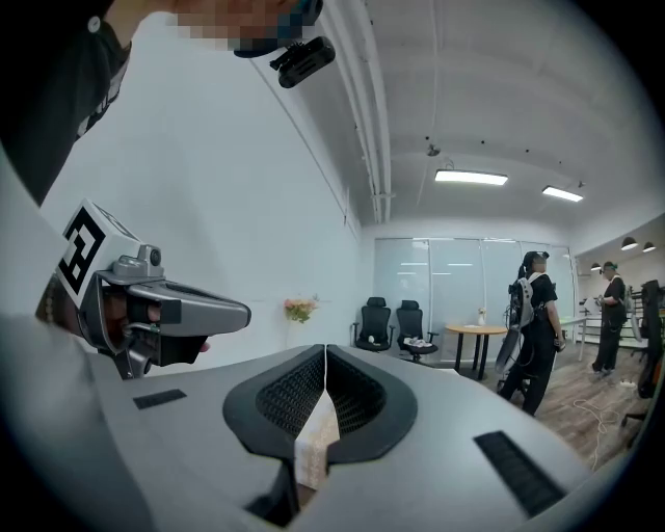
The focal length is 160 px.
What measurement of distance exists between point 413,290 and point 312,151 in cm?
245.2

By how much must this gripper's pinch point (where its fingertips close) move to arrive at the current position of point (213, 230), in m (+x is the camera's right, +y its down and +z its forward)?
(-0.377, -0.171, 0.336)

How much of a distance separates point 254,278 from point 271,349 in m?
0.352

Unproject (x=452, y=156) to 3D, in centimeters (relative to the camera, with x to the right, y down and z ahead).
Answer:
(182.4, -165.2, 174.5)

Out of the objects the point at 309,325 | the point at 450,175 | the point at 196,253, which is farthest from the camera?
the point at 450,175

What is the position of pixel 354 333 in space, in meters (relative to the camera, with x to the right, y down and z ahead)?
(0.346, 0.978, 2.194)

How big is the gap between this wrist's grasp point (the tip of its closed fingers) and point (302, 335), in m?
0.964

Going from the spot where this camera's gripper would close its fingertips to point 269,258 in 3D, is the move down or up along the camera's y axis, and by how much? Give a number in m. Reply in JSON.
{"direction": "up", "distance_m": 0.089}

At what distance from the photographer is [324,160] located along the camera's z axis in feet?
4.096

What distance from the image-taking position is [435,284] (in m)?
2.367

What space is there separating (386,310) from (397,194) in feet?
7.102

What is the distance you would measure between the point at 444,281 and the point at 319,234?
7.693 ft

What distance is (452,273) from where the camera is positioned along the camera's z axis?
230.1cm

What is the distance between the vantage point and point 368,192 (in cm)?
282.1

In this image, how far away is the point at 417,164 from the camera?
2.082 metres

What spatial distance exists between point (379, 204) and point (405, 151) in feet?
3.008

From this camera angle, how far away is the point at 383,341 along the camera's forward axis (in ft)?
7.146

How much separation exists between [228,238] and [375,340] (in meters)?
2.367

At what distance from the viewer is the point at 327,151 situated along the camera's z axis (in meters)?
1.304

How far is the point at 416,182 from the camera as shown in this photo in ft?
8.066

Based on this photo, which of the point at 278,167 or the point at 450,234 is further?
the point at 450,234

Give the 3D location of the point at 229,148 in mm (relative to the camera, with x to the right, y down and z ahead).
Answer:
(-380, -440, 447)

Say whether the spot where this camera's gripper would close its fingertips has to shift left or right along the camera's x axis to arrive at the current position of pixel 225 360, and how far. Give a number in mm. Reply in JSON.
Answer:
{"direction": "left", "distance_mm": 366}

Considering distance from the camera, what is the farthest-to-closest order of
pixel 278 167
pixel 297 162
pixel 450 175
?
pixel 450 175 > pixel 297 162 > pixel 278 167

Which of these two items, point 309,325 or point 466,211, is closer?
point 309,325

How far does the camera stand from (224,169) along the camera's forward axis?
451 millimetres

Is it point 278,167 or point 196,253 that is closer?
point 196,253
